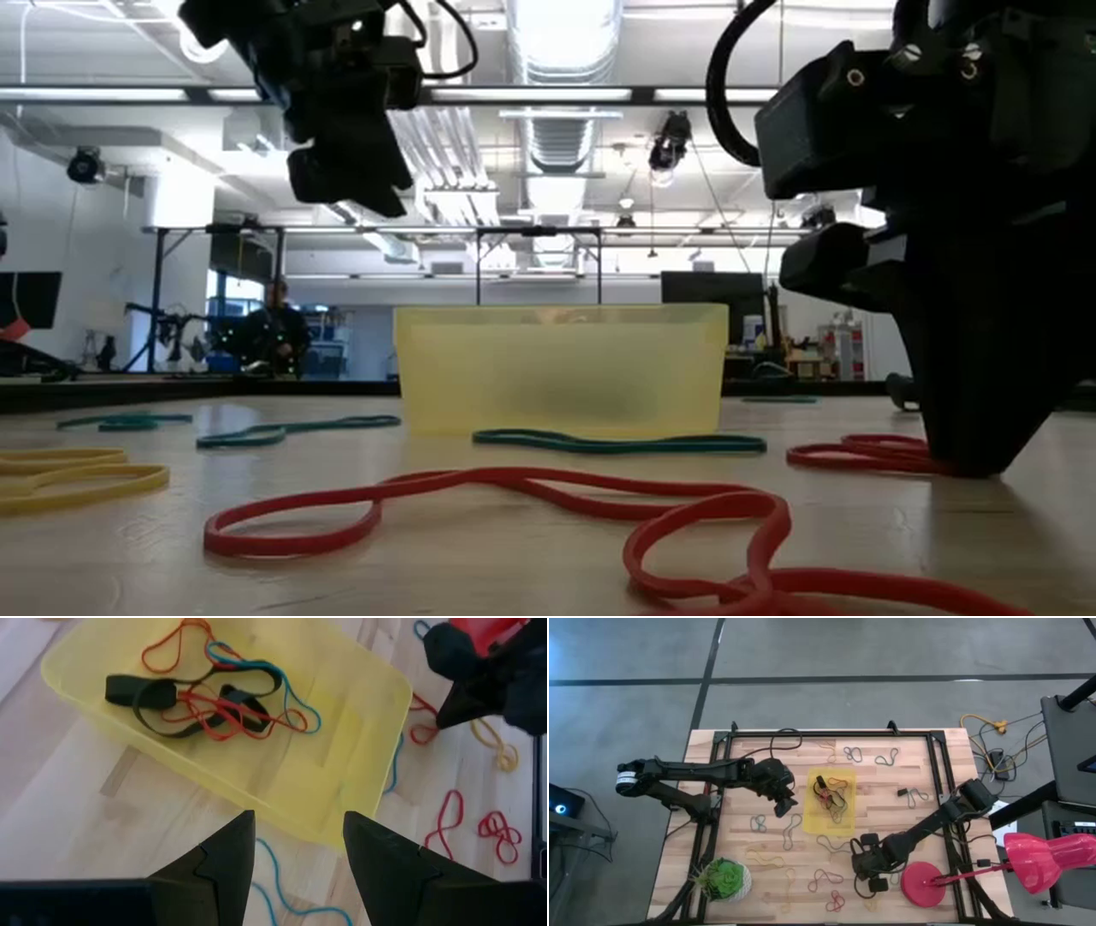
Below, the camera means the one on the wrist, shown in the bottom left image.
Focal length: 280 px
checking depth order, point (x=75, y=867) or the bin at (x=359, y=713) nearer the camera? Point (x=75, y=867), I think.
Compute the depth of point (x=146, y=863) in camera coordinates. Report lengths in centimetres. Approximately 21.8 centimetres.
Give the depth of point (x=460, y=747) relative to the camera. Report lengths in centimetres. About 37.0 centimetres.
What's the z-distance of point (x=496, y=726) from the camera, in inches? Close to 16.0 inches.
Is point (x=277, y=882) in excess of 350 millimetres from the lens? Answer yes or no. no
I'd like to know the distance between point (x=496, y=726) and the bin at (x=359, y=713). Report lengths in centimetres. Approximately 24.1 centimetres.
